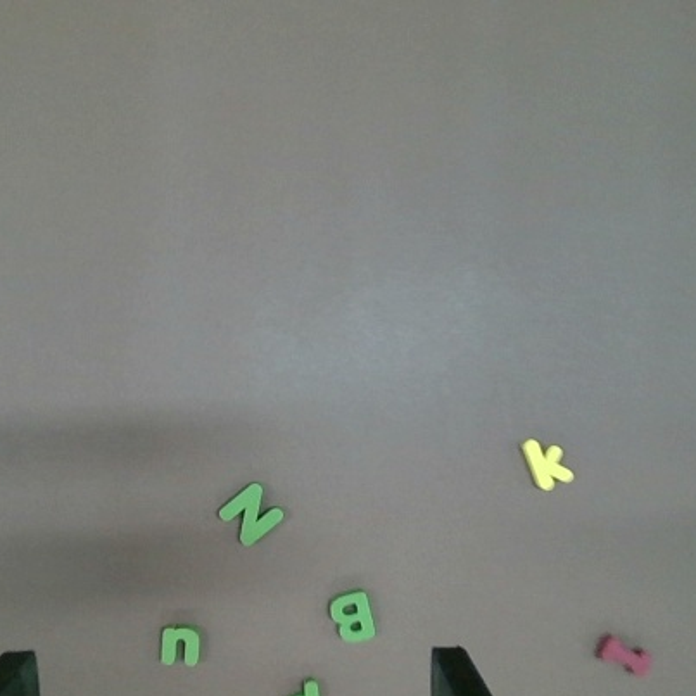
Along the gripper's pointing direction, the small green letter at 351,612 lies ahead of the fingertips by 25.4cm.
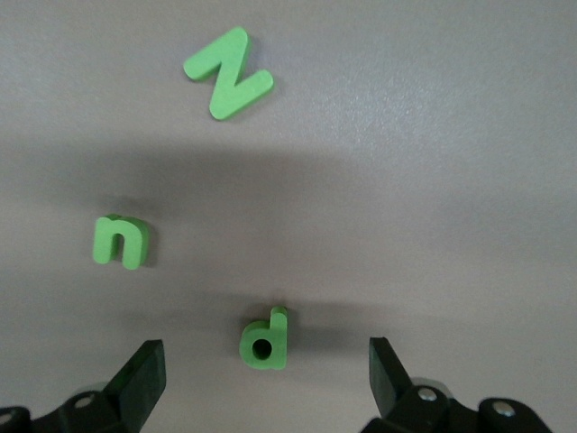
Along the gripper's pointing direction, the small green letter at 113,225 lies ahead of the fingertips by 0.8cm.
